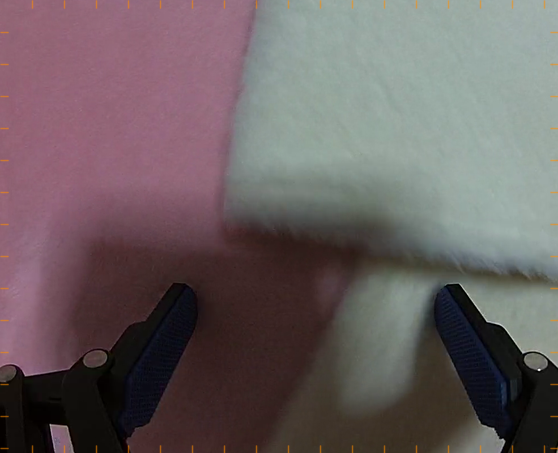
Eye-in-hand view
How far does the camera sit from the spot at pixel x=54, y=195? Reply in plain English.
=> Looks like 11.2 centimeters.
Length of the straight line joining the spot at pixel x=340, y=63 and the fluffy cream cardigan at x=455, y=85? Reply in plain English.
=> Just about 4.1 centimeters.
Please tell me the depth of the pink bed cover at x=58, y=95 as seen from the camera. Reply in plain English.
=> Around 11.5 centimeters.
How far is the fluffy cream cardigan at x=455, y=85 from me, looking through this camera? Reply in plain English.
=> Depth: 10.2 centimeters.
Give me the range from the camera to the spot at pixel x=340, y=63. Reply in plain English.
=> Close to 10.5 centimeters.
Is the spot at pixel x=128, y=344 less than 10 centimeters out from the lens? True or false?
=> true
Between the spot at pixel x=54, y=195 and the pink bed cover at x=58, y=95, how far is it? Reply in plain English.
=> Looks like 4.2 centimeters.
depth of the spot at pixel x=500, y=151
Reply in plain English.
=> About 10.0 centimeters from the camera.
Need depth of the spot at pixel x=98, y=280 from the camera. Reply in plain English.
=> 11.4 centimeters.
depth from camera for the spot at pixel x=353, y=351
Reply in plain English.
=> About 10.4 centimeters.
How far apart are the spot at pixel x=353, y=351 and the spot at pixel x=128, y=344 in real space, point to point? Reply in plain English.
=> That's roughly 6.7 centimeters.
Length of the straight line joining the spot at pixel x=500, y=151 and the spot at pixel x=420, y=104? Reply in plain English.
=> About 3.3 centimeters.
